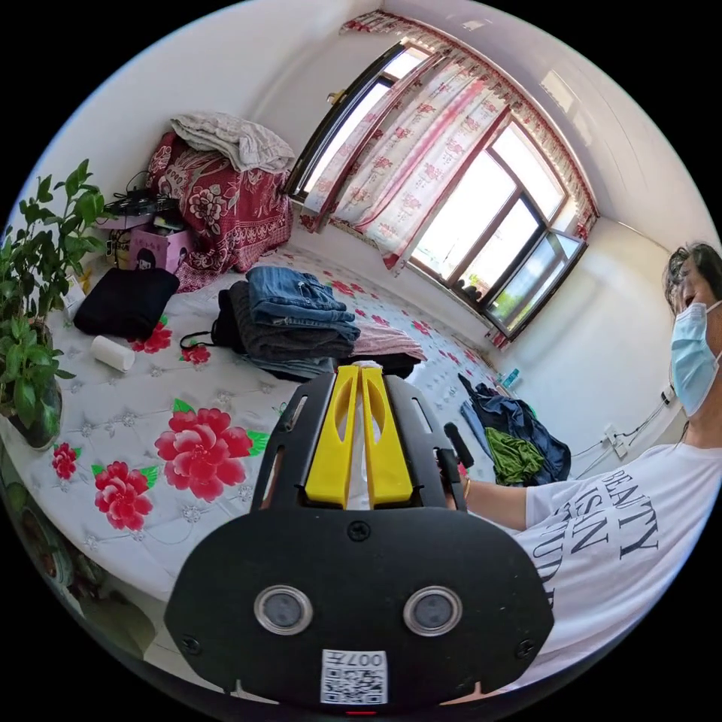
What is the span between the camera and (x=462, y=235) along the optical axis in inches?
74.21

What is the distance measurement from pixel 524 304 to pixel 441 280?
3.770 feet

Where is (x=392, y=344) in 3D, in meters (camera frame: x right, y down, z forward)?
(0.113, -0.090, 0.824)

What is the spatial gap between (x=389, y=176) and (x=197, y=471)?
2133 millimetres

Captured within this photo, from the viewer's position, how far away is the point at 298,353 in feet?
1.96

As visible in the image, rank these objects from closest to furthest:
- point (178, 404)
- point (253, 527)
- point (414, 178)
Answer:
point (253, 527), point (178, 404), point (414, 178)

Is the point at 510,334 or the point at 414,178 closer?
the point at 414,178

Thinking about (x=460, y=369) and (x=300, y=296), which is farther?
(x=460, y=369)

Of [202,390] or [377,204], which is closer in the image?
[202,390]

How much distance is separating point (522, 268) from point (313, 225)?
249.8 centimetres

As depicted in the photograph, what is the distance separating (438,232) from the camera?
1854mm

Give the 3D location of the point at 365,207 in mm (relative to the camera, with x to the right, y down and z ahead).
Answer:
(20, -1367, 1516)

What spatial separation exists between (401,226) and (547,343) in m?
2.03

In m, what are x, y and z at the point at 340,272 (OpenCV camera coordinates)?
(-0.206, -0.837, 1.769)

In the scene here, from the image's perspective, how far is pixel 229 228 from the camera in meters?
0.65

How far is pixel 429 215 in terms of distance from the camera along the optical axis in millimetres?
1541

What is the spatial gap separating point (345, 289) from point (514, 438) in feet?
5.04

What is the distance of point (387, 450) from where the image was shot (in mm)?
75

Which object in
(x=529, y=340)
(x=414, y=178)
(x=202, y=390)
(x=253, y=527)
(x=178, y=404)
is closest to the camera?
(x=253, y=527)

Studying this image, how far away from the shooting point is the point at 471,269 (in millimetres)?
2182

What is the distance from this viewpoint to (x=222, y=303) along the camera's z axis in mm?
586

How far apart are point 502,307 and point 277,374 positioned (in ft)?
9.28

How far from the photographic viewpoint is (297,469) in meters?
0.07
